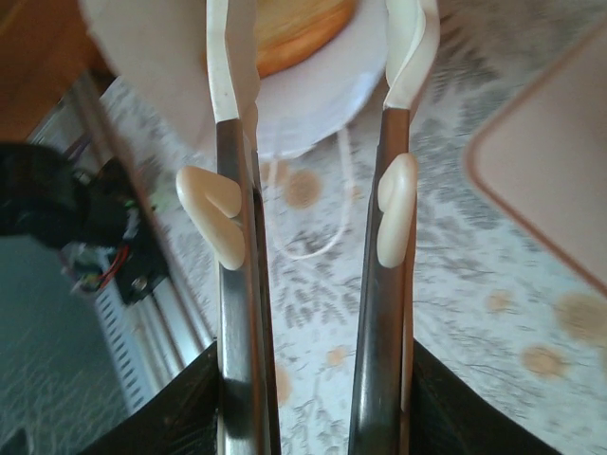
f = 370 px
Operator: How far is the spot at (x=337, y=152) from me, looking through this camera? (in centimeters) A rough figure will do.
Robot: 35 centimeters
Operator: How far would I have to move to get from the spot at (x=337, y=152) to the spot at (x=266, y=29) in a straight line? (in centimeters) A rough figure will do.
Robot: 13 centimeters
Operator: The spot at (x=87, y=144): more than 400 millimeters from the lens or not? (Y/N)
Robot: Y
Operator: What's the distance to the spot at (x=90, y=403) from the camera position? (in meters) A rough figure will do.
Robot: 0.41 meters
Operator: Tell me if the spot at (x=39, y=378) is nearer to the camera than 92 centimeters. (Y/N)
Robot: Y
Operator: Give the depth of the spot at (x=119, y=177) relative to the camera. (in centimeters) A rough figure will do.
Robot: 48 centimeters
